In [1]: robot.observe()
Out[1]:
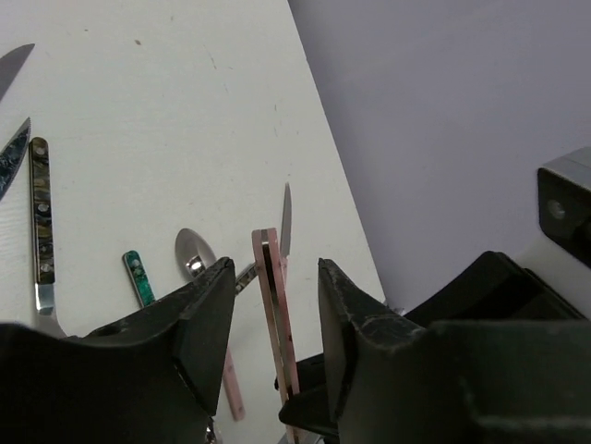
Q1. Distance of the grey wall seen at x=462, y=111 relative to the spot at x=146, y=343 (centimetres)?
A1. ~69.7 cm

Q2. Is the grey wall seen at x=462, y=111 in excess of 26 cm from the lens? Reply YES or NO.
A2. YES

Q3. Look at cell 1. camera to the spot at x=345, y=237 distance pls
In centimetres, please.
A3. That's 66.8 cm.

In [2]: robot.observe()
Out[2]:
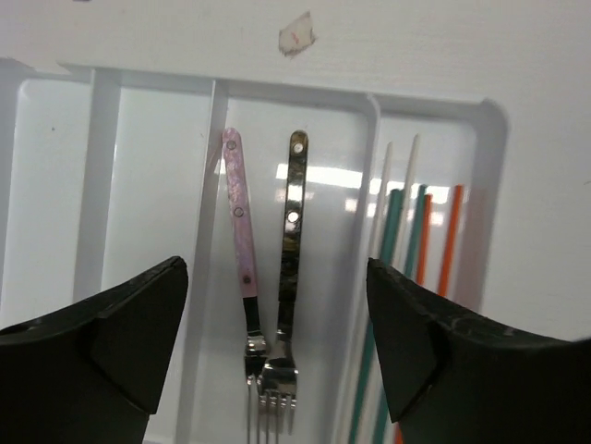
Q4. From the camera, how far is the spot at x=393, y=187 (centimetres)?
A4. About 24.8 cm from the camera.

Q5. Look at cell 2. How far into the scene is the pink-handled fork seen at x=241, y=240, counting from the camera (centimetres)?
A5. About 25.2 cm.

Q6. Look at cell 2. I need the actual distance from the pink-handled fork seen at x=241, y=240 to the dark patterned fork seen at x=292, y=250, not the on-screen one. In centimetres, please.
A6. They're about 3.6 cm apart.

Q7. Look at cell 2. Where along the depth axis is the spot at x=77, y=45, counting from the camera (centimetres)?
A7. Its depth is about 26.3 cm.

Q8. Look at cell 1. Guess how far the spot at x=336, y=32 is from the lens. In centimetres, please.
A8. I'd say 71.4 cm.

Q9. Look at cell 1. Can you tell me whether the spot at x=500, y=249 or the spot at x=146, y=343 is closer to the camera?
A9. The spot at x=146, y=343 is closest.

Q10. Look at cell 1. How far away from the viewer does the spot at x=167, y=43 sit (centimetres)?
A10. 41.9 cm, roughly.

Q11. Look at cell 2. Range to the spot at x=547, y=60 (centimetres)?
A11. It's roughly 24.0 cm from the lens.

